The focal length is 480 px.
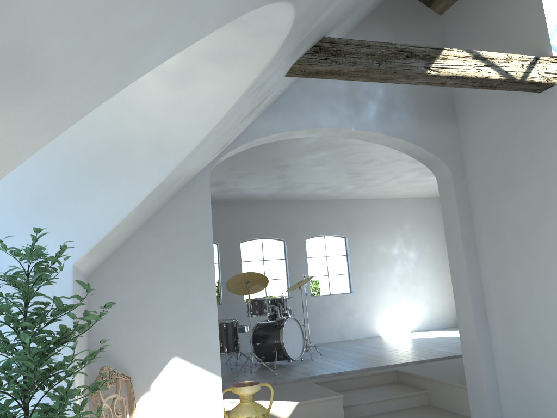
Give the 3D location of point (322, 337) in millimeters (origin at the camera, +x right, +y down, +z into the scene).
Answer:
(892, 2579, 9710)

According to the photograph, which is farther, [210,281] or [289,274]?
[289,274]

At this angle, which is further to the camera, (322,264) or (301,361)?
(322,264)

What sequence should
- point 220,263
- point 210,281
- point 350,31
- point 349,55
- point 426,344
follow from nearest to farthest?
point 349,55, point 210,281, point 350,31, point 426,344, point 220,263

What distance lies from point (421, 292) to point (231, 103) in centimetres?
894

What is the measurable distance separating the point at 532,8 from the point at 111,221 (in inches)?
157

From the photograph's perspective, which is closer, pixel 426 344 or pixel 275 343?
pixel 275 343

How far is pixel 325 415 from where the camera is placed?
194 inches

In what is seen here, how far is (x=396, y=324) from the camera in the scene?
10263mm

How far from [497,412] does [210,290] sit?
307 centimetres

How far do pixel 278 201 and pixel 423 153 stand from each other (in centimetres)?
511

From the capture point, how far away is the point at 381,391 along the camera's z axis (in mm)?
5764

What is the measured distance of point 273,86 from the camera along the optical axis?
136 inches

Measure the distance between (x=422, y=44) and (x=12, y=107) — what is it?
17.1 feet

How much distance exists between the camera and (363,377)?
20.0 feet

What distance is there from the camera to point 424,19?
17.6 feet

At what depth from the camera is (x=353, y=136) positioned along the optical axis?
503cm

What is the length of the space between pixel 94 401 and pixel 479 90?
444 centimetres

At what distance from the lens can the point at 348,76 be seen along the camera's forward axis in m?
3.58

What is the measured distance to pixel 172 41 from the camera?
1122 mm

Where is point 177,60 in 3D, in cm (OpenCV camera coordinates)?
(-49, -73, 236)

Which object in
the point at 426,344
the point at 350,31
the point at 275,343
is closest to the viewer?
the point at 350,31

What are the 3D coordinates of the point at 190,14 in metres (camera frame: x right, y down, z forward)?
(-0.20, -0.44, 1.08)
